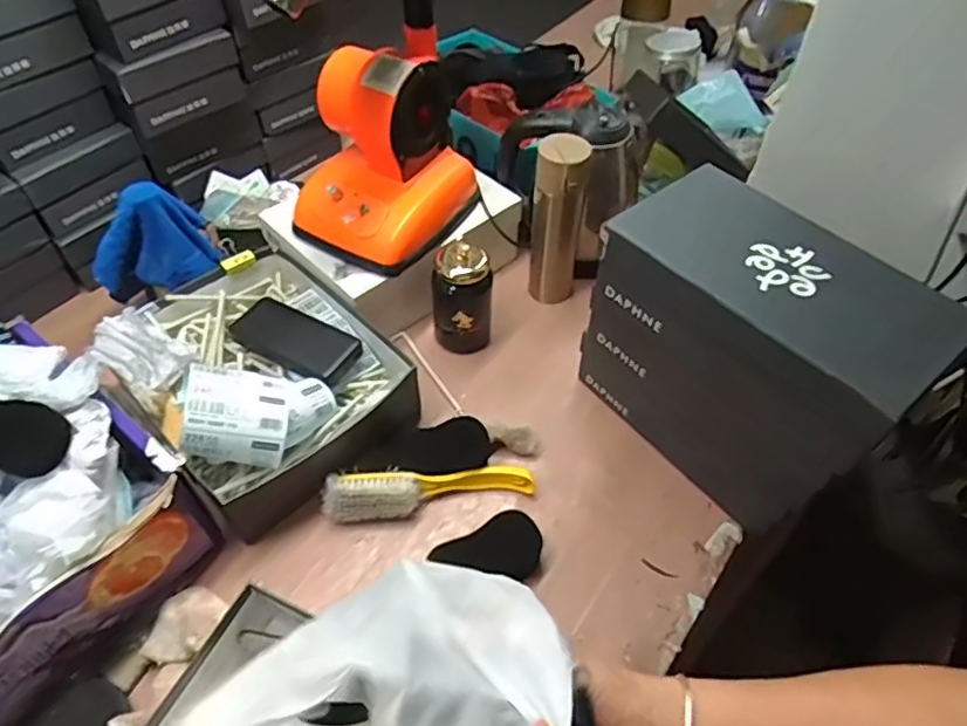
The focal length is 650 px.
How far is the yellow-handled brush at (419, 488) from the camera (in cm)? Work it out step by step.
Opposite edges: (322, 500), (535, 487)
True size across the line of sight: about 24.1 cm
Size in pixels = sqrt((535 - 322)^2 + (500 - 487)^2) = 213 px
Distance from the camera = focal length * true size / size in pixels = 650 * 24.1 / 213 = 73.5 cm
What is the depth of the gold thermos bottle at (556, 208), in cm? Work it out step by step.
Opposite edges: (566, 133), (548, 304)
True size across the line of sight: about 23.0 cm
Size in pixels = sqrt((566 - 548)^2 + (304 - 133)^2) = 172 px
Distance from the camera = focal length * true size / size in pixels = 650 * 23.0 / 172 = 86.9 cm
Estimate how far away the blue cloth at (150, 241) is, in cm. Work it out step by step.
Opposite edges: (94, 257), (224, 256)
True size across the line of sight: about 16.4 cm
Size in pixels = sqrt((224 - 94)^2 + (257 - 256)^2) = 130 px
Distance from the camera = focal length * true size / size in pixels = 650 * 16.4 / 130 = 82.0 cm
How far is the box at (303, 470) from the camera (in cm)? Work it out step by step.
Opposite edges: (147, 304), (307, 500)
True size across the line of sight: about 30.1 cm
Size in pixels = sqrt((307 - 147)^2 + (500 - 304)^2) = 253 px
Distance from the camera = focal length * true size / size in pixels = 650 * 30.1 / 253 = 77.3 cm
